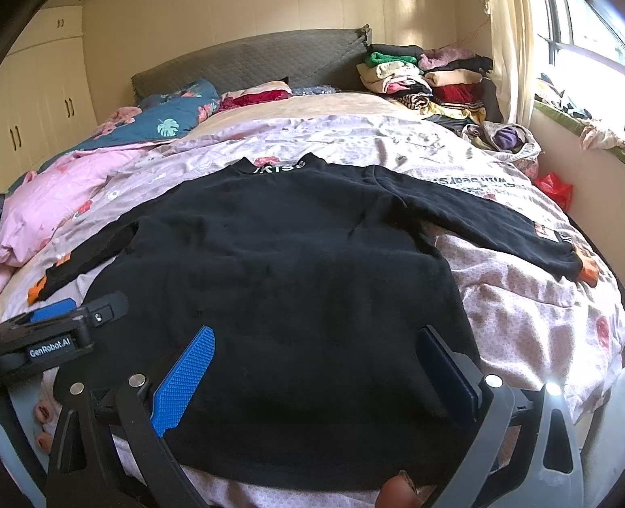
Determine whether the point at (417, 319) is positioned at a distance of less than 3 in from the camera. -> No.
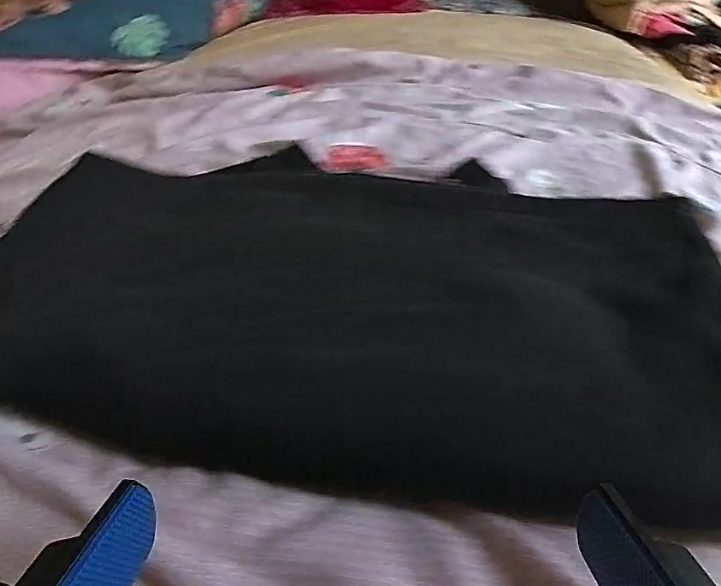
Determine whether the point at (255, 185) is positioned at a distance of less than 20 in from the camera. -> Yes.
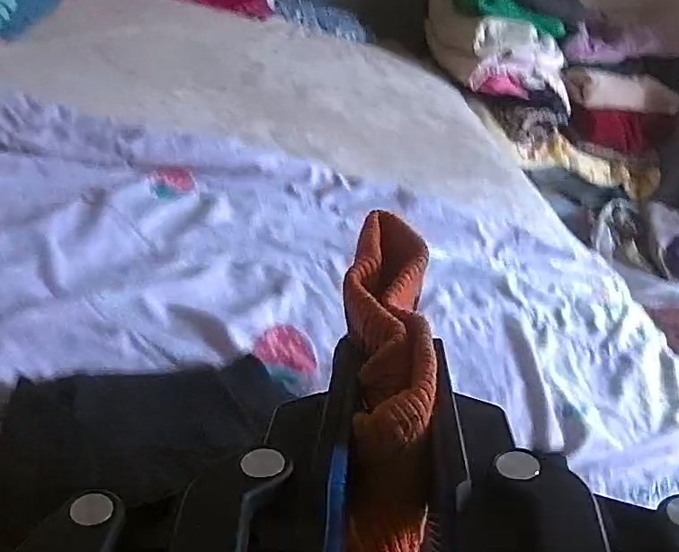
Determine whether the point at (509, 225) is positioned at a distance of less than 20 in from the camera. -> No.
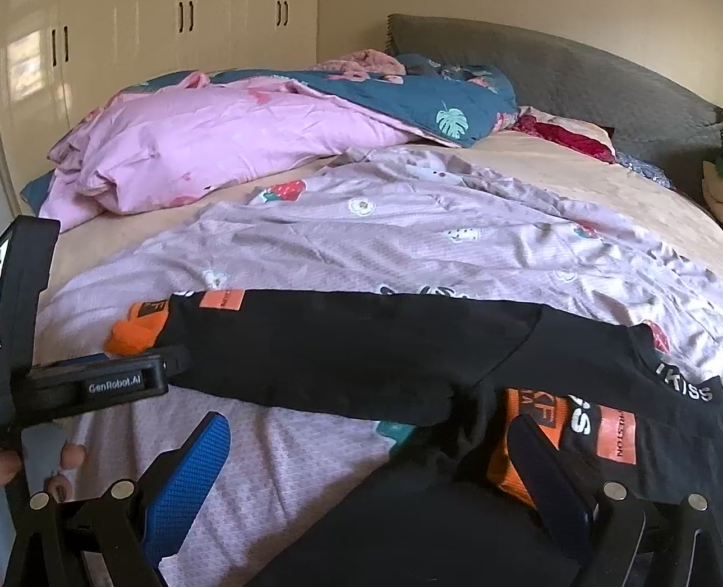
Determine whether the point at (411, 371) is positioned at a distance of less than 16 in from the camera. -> Yes.
